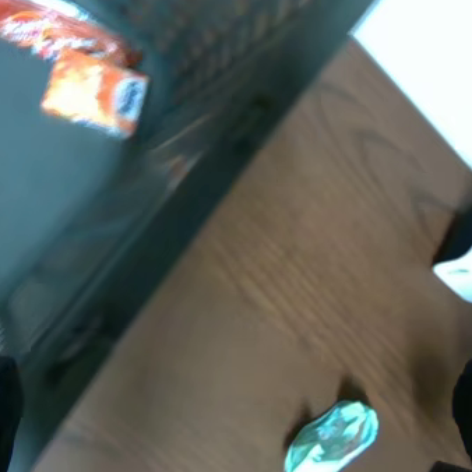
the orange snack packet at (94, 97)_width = 7.3 centimetres.
